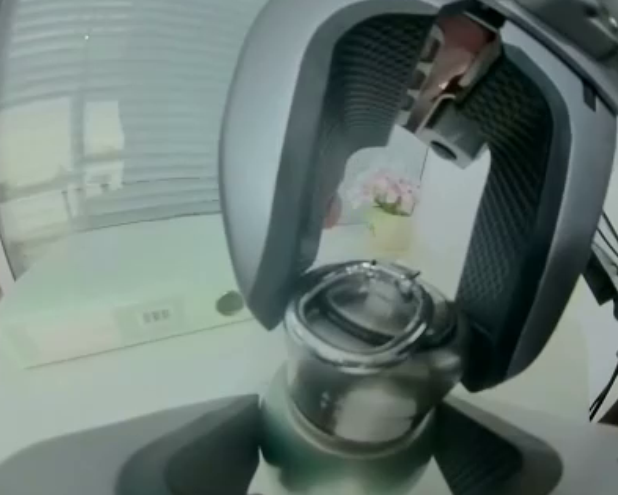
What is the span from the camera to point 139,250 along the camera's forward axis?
26.9 centimetres

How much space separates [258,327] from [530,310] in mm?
229

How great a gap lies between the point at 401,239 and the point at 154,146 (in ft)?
1.69

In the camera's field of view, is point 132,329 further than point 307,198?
Yes

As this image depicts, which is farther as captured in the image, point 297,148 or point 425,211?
point 425,211

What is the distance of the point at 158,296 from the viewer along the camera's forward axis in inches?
7.65

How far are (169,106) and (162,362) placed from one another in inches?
15.38

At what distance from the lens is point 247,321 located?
0.795 ft

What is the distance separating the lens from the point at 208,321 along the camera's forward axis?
0.727 feet

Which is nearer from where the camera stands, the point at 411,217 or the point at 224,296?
the point at 224,296

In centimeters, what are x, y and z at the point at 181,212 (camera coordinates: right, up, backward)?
(-24.2, 6.9, -43.8)

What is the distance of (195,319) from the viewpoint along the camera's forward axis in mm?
215

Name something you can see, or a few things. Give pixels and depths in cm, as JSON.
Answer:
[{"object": "travel cup", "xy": [340, 426], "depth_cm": 4.1}]

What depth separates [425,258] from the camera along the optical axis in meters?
0.50

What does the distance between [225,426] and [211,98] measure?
48.2cm

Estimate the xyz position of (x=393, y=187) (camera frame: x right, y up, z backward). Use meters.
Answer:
(0.162, 0.120, -0.442)

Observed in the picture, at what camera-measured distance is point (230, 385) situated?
16.7 centimetres

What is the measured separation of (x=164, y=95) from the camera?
34.3 cm
